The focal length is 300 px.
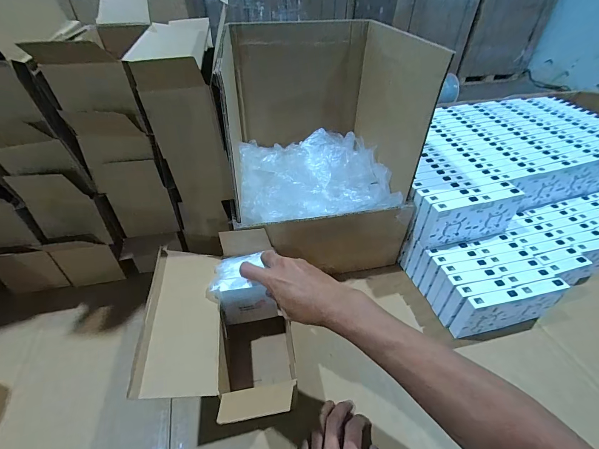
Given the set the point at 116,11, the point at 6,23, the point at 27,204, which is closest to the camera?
the point at 6,23

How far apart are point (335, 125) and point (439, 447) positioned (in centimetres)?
61.8

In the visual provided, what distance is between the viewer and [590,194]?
64.6 centimetres

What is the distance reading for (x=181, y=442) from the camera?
1.246 feet

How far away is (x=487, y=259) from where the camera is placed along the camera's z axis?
1.661 ft

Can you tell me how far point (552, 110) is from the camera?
0.769 m

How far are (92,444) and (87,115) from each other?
41.6 centimetres

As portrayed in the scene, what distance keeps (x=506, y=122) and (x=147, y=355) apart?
2.790 feet

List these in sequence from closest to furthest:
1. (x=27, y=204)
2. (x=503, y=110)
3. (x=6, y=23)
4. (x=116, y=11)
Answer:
(x=6, y=23) → (x=27, y=204) → (x=116, y=11) → (x=503, y=110)

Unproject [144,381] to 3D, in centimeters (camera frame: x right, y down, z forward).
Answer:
(-16.5, 16.8, 32.2)

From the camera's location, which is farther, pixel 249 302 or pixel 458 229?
pixel 458 229

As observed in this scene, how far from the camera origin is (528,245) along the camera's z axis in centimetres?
53.5

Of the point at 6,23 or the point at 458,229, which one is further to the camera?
the point at 458,229

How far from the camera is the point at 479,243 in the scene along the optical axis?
537 mm

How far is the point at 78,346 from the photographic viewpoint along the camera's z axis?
0.471 metres

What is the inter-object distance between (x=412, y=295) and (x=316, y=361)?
0.726 feet

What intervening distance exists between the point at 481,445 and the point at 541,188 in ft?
1.704

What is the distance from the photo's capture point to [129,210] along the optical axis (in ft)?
1.627

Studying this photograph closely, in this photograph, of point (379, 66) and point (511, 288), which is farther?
point (379, 66)

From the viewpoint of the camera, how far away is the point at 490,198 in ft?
1.625

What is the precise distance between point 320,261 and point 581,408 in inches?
16.67

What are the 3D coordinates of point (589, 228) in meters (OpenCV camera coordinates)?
(0.547, 0.008, 0.570)

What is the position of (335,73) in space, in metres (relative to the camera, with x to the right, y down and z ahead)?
(0.077, -0.322, 0.644)
